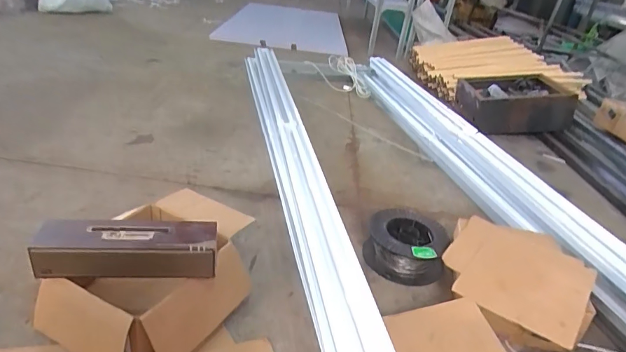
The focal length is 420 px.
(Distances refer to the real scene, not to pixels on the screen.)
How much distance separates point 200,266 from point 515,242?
33.81 inches

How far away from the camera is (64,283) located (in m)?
0.91

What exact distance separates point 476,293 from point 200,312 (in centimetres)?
65.8

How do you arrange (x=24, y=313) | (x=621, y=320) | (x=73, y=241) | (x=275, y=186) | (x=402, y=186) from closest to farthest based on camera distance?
(x=73, y=241) < (x=24, y=313) < (x=621, y=320) < (x=275, y=186) < (x=402, y=186)

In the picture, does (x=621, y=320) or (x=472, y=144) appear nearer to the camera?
(x=621, y=320)

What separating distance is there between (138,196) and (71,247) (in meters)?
0.60

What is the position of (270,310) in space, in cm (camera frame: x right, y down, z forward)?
(-10.7, 33.8, 104.7)

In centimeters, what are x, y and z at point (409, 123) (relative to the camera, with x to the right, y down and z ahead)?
(47.5, -25.9, 209.0)

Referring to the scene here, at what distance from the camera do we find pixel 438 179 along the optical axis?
1850mm

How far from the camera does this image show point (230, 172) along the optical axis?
5.442 ft

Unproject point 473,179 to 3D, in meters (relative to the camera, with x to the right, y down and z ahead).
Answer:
(0.652, 0.015, 1.741)

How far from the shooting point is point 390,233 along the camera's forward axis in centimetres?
125.1

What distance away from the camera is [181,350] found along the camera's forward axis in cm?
88.7

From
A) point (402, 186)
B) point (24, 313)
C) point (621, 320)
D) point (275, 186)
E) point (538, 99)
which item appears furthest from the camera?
point (538, 99)

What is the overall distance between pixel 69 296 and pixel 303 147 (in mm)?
903

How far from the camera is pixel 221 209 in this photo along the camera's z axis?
1.20 m

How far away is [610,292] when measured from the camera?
1.15 metres

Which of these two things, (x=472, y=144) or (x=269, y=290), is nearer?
(x=269, y=290)

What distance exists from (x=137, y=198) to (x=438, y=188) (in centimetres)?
119.4

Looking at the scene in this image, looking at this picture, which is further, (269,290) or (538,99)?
(538,99)

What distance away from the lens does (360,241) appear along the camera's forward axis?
4.392ft

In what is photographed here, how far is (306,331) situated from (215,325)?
0.22 meters

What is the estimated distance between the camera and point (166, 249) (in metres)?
0.90
